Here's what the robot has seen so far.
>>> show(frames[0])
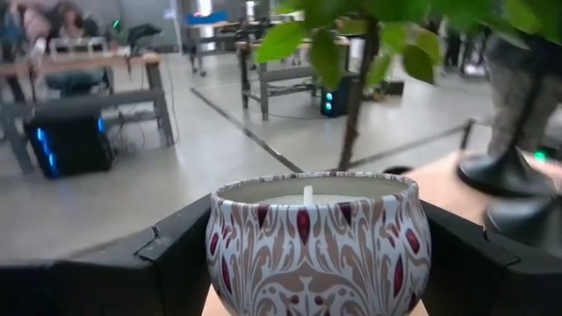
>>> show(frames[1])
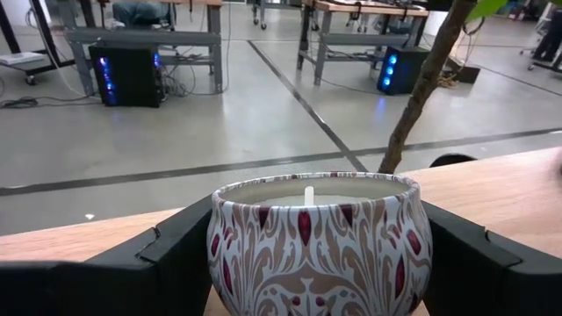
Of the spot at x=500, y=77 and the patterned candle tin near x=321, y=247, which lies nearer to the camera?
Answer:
patterned candle tin near x=321, y=247
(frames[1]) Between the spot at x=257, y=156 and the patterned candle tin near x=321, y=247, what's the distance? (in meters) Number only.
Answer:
1.98
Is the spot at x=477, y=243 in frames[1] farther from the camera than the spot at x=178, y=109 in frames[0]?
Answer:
no
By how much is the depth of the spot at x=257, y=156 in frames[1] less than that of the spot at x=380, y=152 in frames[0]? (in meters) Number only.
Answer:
0.61
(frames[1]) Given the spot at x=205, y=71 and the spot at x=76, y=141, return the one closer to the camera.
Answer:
spot at x=76, y=141
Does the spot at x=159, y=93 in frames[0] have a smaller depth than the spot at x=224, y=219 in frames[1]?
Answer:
no
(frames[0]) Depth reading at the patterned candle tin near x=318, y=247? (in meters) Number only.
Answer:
0.06
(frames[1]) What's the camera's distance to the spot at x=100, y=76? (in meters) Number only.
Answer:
2.33
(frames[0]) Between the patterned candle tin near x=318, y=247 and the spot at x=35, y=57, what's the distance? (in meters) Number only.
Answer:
3.12
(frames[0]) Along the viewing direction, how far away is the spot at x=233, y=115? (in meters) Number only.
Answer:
3.71
